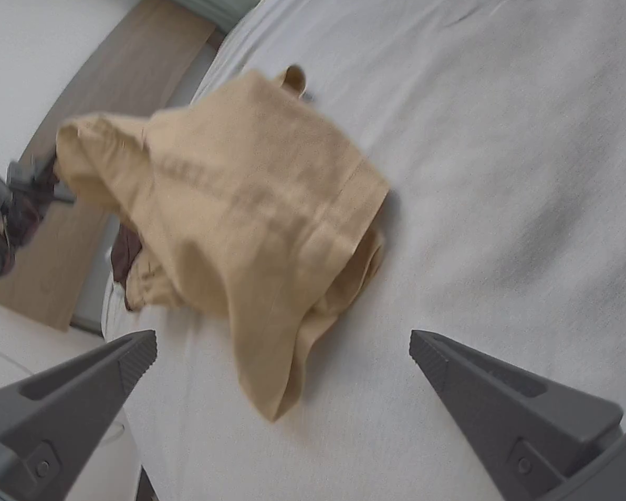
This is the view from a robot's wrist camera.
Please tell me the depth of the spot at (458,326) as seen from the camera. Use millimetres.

105 millimetres

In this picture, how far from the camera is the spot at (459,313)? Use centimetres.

10.7 centimetres

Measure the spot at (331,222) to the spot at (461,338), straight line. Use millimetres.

72 millimetres

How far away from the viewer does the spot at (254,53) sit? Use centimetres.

48.3 centimetres

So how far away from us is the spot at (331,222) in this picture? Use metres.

0.121 metres

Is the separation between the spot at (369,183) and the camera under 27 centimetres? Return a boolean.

true

